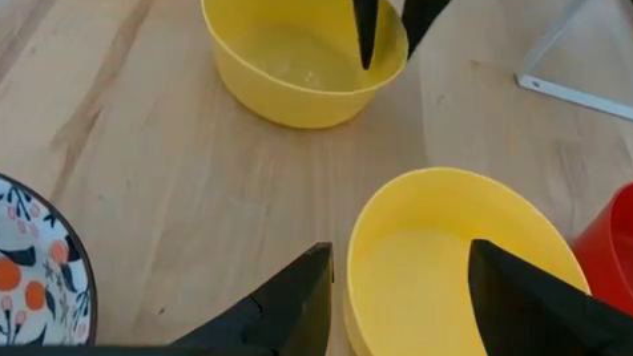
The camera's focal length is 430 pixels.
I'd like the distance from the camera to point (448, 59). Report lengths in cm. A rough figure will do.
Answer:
approx. 33cm
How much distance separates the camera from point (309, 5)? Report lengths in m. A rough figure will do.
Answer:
approx. 0.29m
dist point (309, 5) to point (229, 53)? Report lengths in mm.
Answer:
approx. 96mm
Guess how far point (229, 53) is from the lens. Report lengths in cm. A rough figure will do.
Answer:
approx. 22cm
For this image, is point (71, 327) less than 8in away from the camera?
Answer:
yes
